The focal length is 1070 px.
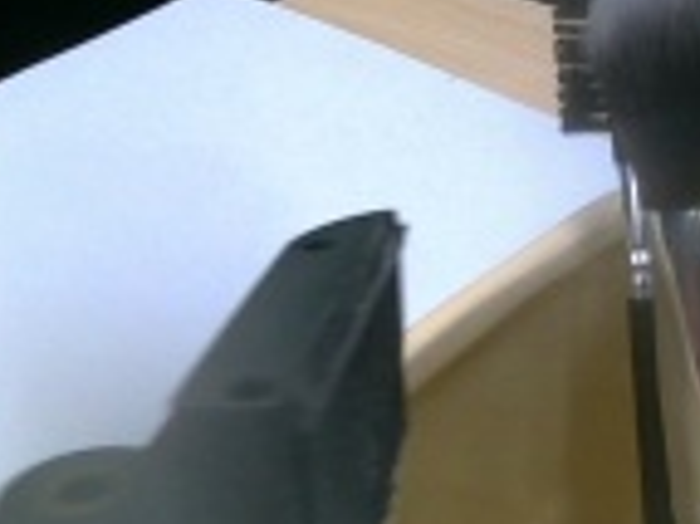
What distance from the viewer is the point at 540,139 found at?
375 millimetres

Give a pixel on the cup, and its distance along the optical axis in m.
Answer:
[501,310], 0.149 m

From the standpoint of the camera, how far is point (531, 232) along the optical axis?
0.335 m

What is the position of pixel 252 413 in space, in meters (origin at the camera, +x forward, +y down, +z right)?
(0.068, 0.009, -0.006)

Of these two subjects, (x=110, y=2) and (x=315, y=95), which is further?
(x=110, y=2)

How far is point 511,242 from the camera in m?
0.333

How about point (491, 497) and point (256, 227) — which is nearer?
point (491, 497)

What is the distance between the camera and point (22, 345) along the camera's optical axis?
356 mm

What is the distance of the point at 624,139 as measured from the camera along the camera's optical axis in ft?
0.462

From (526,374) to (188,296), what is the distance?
210mm

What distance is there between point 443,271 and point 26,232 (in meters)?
0.161

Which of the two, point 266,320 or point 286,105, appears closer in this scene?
point 266,320

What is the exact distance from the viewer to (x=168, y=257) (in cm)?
37.5

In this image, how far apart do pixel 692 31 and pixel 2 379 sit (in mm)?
268

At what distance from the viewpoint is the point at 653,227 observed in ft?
0.461

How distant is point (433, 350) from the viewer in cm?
14.4

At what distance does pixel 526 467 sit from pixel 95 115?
0.345 metres

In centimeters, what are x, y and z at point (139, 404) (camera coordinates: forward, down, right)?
(31.9, 4.0, -5.7)
